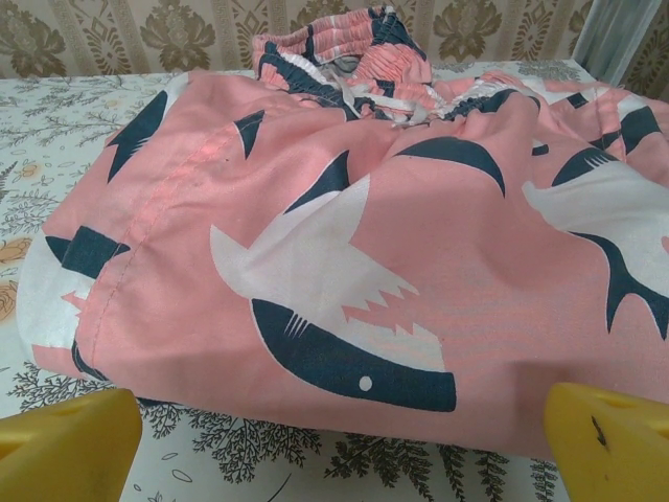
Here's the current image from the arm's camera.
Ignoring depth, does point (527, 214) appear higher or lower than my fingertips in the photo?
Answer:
higher
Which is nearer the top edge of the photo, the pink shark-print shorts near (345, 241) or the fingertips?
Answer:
the pink shark-print shorts near (345, 241)
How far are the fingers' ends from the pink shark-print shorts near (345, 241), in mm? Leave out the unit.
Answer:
56
